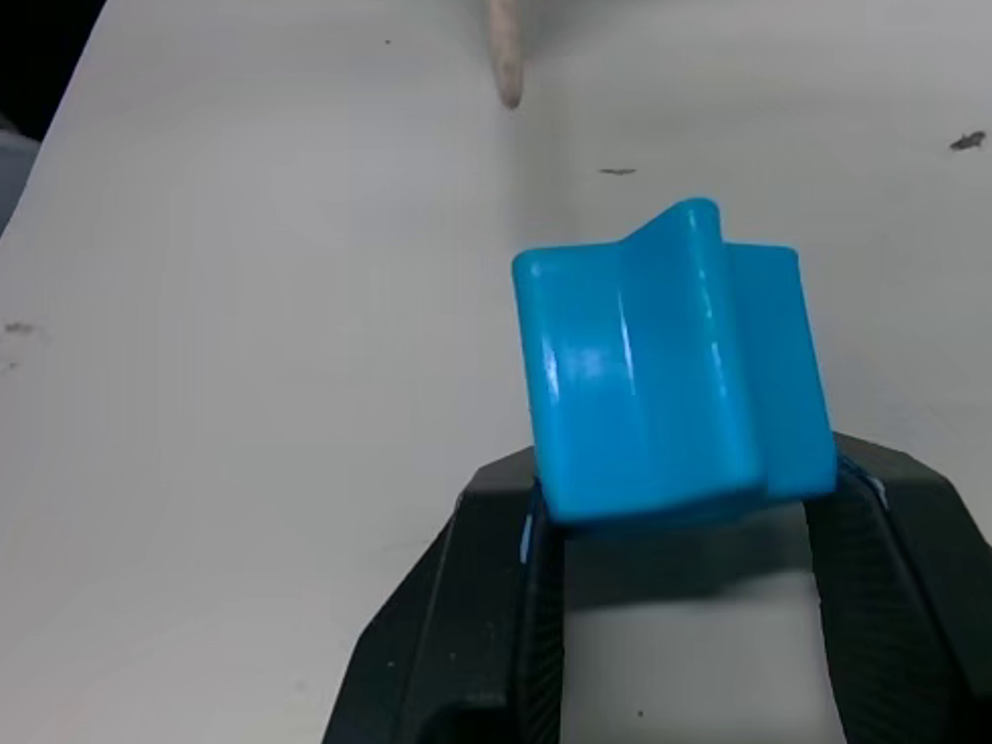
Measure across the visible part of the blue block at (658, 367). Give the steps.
Real span: about 3.0 cm
Endpoints: (530, 393), (808, 337)
Apparent span = sqrt((808 - 530)^2 + (393 - 337)^2) = 284 px
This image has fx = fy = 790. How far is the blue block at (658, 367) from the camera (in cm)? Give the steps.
Depth = focal length * real span / apparent span = 790 * 3.0 / 284 = 8.3 cm
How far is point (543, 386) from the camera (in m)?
0.08
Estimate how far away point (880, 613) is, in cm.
7.0
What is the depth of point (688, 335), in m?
0.07
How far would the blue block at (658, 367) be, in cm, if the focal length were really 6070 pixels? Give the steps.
Depth = focal length * real span / apparent span = 6070 * 3.0 / 284 = 64.1 cm
